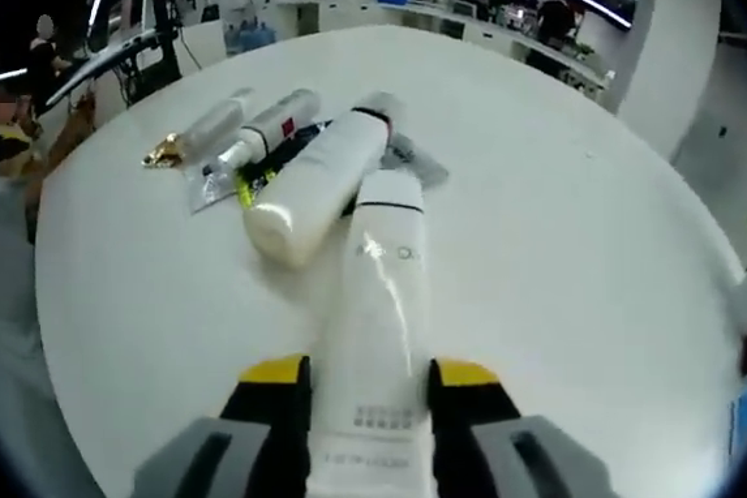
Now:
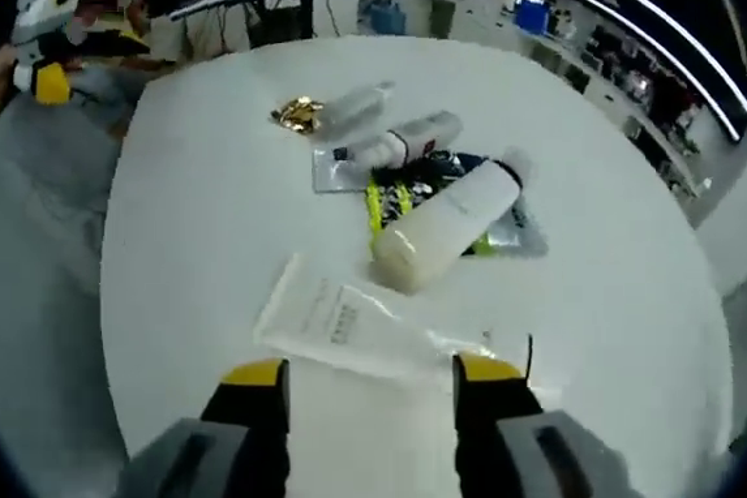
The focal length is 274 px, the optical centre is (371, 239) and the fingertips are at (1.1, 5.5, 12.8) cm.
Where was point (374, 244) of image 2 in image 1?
[250, 234]
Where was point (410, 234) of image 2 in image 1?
[273, 204]
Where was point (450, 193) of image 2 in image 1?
[306, 153]
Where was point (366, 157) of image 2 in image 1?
[228, 159]
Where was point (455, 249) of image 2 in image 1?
[329, 204]
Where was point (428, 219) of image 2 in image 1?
[287, 184]
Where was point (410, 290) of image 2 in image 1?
[296, 262]
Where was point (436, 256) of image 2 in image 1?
[307, 215]
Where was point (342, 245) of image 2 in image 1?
[227, 251]
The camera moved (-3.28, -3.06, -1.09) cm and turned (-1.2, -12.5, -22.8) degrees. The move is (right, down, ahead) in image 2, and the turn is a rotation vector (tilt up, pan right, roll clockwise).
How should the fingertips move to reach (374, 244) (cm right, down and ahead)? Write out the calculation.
In image 1: (250, 234)
Lens distortion: too large to triangulate
Depth ≈ 17.7 cm
Right of the camera = (x − centre x) × depth ÷ focal length = (374 − 371) × 17.7 ÷ 274 = 0.2 cm
Down from the camera = (y − centre y) × depth ÷ focal length = (244 − 239) × 17.7 ÷ 274 = 0.3 cm
Offset = (right, down, depth) − fingertips = (0.2, 0.3, 17.7) − (1.1, 5.5, 12.8) = (-0.9, -5.2, 4.9) cm
Between the fingers? no
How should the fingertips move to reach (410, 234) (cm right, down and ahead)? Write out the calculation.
In image 1: (273, 204)
Lens distortion: small
With the camera's turn undone = (273, 204) rotated by (1.2, 12.5, 22.8) degrees = (356, 178)
Parallax in y = 178 − 234 = -56 px
Pixels from centre = 178 − 239 = -61 px
Depth = (focal length × move down − pixels from centre × move ahead) ÷ parallax = (274 × (-3.06) − (-61) × (-1.09)) ÷ (-56) = (-838.44 − 66.49) ÷ (-56) = -904.93 ÷ (-56) = 16.2 cm
Right of the camera = (x − centre x) × depth ÷ focal length = (410 − 371) × 16.2 ÷ 274 = 2.3 cm
Down from the camera = (y − centre y) × depth ÷ focal length = (234 − 239) × 16.2 ÷ 274 = -0.3 cm
Offset = (right, down, depth) − fingertips = (2.3, -0.3, 16.2) − (1.1, 5.5, 12.8) = (1.2, -5.8, 3.4) cm
Between the fingers? no
